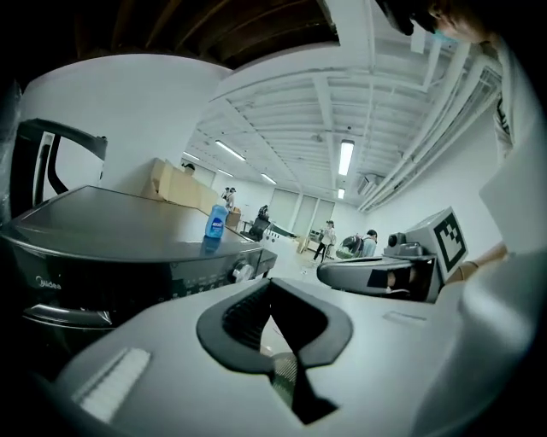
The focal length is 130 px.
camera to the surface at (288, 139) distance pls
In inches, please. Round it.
104 inches
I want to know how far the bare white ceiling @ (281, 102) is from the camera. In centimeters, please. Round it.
163 centimeters
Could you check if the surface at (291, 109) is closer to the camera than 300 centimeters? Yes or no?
yes
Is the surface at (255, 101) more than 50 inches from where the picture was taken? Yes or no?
yes
